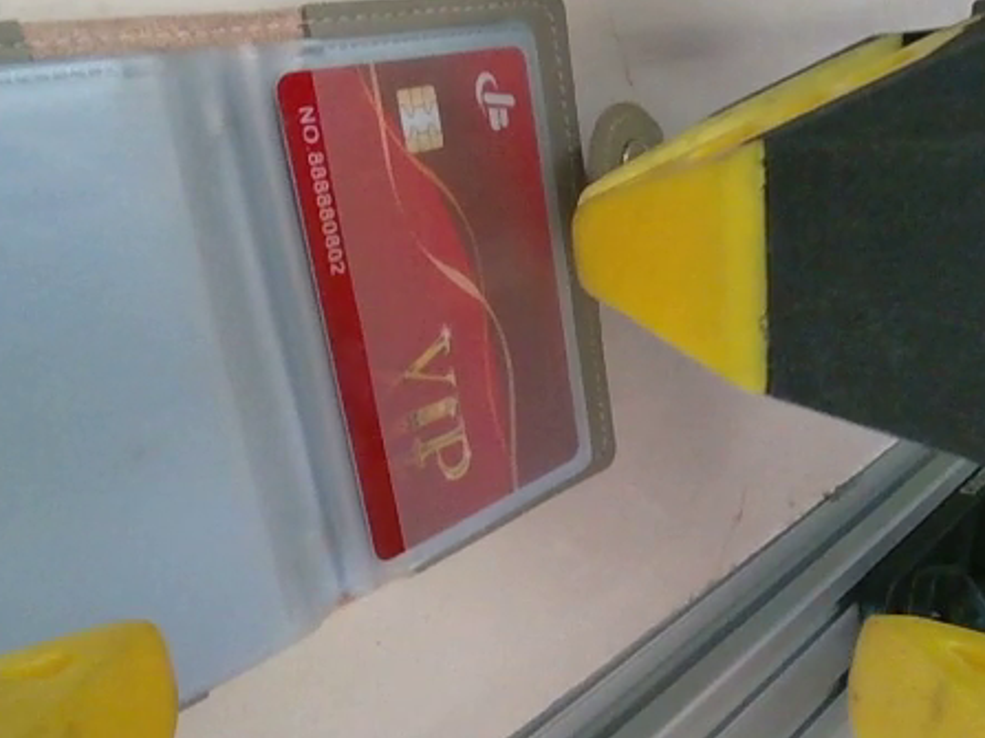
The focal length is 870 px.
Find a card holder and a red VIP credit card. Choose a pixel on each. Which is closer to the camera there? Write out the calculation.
Card holder: pixel (78, 373), depth ≈ 12.0 cm
Red VIP credit card: pixel (415, 153), depth ≈ 15.2 cm
Compare the depths: 12.0 < 15.2
Closer: card holder
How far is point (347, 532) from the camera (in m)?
0.15
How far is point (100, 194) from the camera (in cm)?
12.0
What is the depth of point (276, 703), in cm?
15.4
